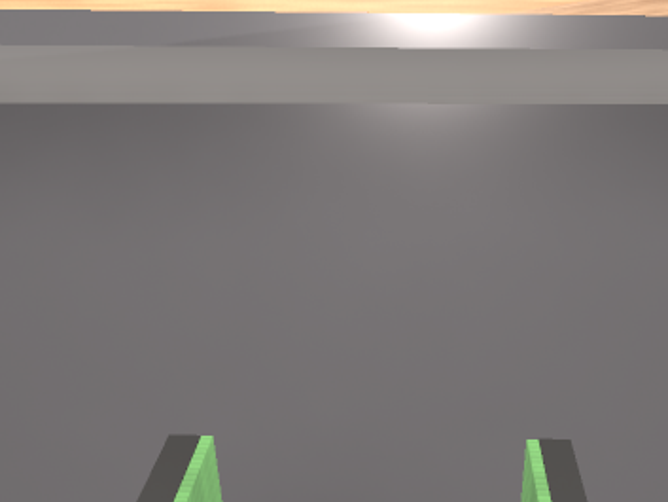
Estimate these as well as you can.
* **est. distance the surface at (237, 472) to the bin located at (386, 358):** 5.2 centimetres
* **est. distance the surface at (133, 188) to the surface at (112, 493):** 8.3 centimetres
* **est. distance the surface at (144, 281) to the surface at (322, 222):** 5.1 centimetres
